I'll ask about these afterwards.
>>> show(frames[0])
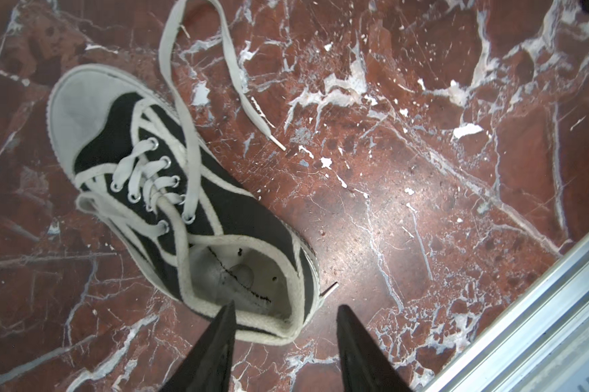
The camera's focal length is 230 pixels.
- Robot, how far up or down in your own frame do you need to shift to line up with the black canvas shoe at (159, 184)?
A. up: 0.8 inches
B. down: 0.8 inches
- A
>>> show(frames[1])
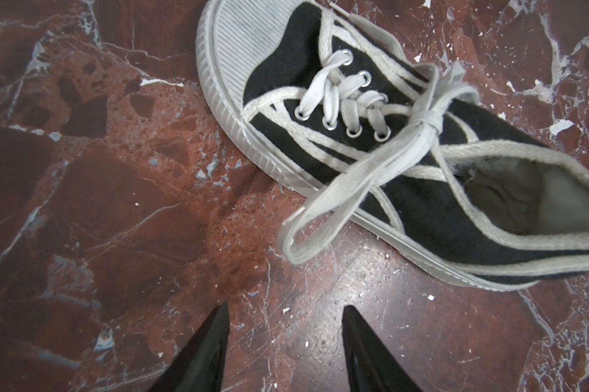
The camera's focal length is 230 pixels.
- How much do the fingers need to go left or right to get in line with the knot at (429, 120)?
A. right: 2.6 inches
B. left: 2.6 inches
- A
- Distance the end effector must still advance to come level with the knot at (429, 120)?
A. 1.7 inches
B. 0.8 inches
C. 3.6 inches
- A
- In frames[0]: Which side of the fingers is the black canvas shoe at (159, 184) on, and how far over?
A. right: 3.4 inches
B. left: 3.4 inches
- B
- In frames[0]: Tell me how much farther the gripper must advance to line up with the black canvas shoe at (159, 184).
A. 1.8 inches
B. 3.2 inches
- B
